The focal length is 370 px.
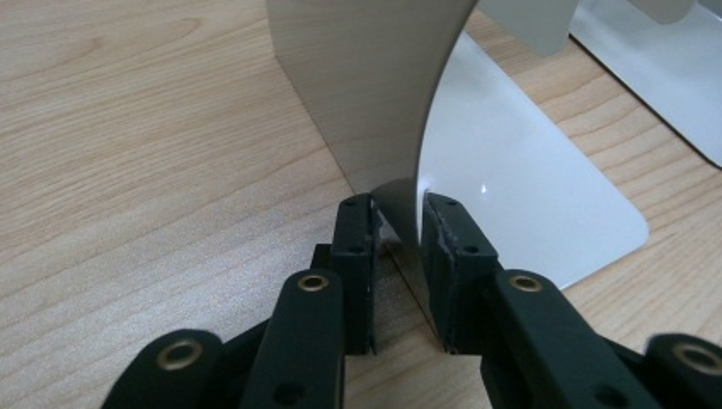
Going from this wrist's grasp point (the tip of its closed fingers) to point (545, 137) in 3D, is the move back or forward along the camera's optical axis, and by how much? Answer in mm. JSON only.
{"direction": "forward", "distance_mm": 29}

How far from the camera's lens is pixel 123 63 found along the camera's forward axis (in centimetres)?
15.2

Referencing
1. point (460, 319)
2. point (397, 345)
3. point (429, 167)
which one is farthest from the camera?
point (429, 167)

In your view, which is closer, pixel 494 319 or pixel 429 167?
pixel 494 319

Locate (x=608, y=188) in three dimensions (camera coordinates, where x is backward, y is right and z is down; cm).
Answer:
(-13.2, 8.9, -0.6)

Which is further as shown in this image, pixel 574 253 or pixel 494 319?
pixel 574 253

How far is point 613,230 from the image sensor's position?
0.401 feet

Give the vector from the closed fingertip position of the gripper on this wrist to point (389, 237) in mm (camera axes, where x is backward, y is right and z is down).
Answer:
(12, -2, 1)

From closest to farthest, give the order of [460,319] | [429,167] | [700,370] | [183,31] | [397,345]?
[700,370] → [460,319] → [397,345] → [429,167] → [183,31]

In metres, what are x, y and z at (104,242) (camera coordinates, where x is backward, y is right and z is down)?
(-0.111, -0.078, 0.011)

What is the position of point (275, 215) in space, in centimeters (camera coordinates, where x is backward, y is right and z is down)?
(-11.9, -2.8, 0.3)

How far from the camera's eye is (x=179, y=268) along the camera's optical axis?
0.356 ft

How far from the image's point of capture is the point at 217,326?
3.97 inches

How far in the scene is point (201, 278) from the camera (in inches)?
4.23

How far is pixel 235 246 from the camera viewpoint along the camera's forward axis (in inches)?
4.46

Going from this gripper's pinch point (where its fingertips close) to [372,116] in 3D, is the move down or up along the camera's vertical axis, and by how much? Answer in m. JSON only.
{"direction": "up", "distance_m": 0.027}

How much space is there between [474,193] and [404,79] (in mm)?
63

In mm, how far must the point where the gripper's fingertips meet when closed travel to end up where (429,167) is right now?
28

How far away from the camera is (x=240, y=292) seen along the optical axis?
0.347 feet

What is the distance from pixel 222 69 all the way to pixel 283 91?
1.15 inches

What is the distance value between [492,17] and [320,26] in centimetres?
12.2

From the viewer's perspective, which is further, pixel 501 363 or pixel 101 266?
pixel 101 266

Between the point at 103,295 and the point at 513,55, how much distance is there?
183 millimetres

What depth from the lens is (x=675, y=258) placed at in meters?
0.118

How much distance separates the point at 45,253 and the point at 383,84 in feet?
0.364

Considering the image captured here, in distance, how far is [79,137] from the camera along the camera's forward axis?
13.1cm

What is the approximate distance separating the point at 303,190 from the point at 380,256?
38mm
